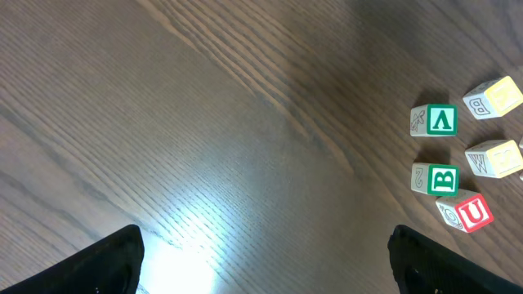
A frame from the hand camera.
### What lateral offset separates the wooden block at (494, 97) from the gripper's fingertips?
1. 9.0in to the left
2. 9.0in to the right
2

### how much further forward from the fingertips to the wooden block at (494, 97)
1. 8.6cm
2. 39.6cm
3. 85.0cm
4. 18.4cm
4

